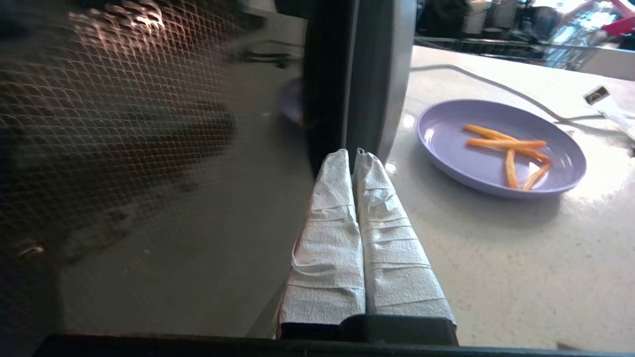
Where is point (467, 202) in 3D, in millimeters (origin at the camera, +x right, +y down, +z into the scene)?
(157, 24, 339)

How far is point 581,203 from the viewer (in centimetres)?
34.8

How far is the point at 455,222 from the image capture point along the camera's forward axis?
1.033 feet

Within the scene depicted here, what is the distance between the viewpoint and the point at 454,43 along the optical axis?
3.348 feet

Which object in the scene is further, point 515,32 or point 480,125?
point 515,32

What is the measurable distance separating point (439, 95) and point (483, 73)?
14.6 cm

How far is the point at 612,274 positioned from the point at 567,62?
0.935m

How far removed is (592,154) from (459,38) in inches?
28.75

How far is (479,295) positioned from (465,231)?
0.220ft

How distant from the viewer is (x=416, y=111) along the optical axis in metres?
0.488

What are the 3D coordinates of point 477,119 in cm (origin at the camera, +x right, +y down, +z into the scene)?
(22.6, -8.6, 45.4)

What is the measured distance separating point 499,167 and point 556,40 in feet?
2.764

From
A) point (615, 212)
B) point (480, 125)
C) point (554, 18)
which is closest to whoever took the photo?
point (615, 212)

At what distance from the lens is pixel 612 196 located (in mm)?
359

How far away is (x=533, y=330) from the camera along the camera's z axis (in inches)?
9.23

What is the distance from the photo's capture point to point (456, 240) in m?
0.298

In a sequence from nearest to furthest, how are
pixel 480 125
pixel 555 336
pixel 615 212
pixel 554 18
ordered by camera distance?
pixel 555 336
pixel 615 212
pixel 480 125
pixel 554 18

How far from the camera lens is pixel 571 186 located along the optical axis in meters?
0.325

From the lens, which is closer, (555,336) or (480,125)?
(555,336)

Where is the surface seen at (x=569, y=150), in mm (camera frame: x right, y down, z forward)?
(306, -36, 387)

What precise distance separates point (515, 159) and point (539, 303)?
202mm

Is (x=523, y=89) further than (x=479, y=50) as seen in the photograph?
No

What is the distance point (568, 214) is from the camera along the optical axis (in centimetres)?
33.4
